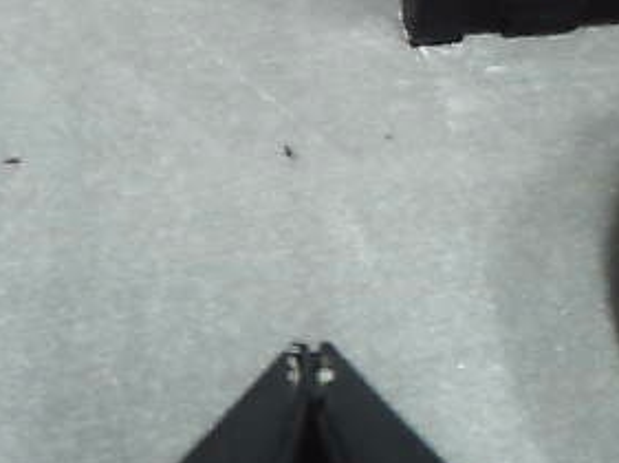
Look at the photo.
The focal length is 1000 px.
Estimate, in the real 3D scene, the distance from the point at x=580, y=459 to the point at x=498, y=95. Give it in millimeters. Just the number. 117
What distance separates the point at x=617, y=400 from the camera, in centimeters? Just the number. 22.0
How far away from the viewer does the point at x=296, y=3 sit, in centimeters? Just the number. 31.7
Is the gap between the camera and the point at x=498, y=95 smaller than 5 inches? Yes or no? No.
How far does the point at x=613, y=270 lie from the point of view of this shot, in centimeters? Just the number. 24.6
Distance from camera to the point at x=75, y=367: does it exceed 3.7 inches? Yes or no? Yes.
